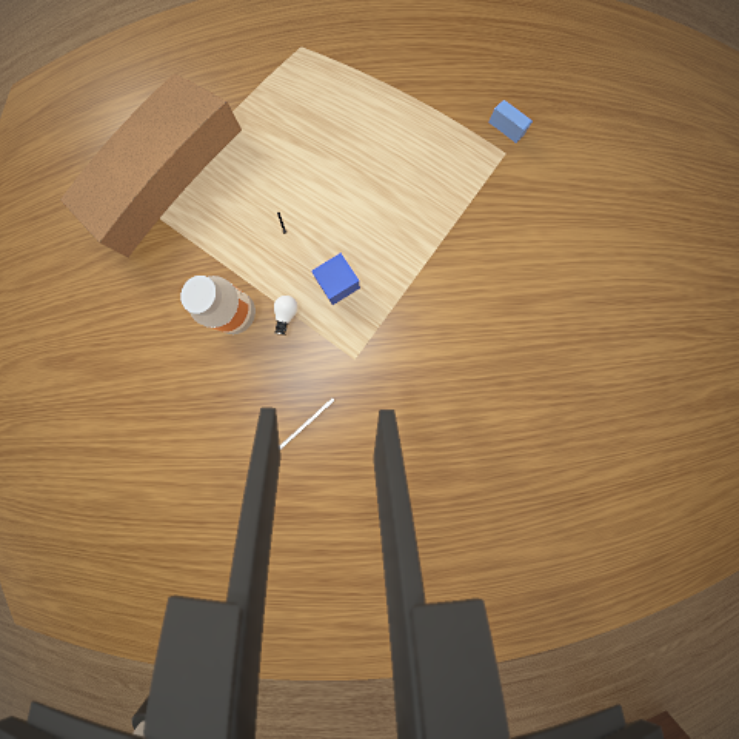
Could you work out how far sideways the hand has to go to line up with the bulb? Should be 4.3 centimetres to the left.
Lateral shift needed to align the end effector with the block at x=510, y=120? I'd say 18.8 centimetres to the right.
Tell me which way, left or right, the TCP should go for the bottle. Left, that's it.
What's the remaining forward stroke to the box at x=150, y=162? The box at x=150, y=162: 30.1 centimetres.
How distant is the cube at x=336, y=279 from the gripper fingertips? Around 23.5 centimetres, I'd say.
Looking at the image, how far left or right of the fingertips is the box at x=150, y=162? I'd say 18.1 centimetres to the left.
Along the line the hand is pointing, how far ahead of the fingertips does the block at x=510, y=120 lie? Something like 33.2 centimetres.
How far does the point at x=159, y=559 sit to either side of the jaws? Close to 19.6 centimetres to the left.
